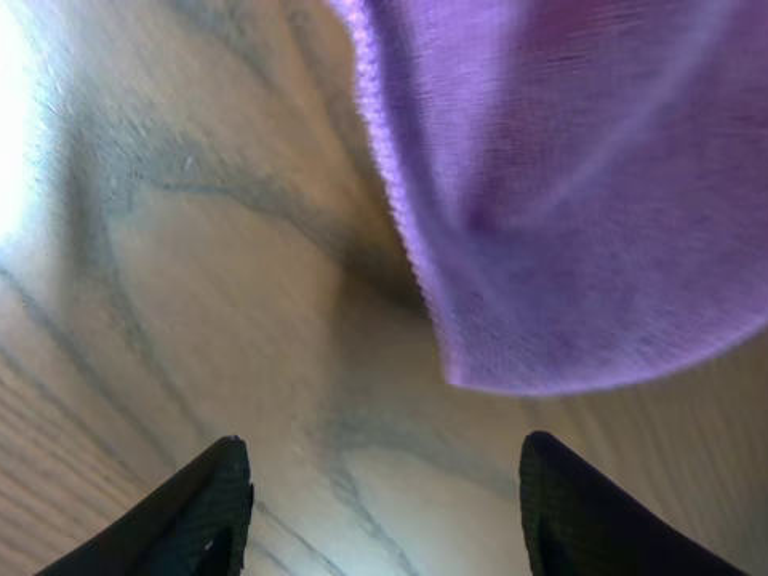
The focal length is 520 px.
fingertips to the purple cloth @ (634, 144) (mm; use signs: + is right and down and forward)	(69, -48, 70)
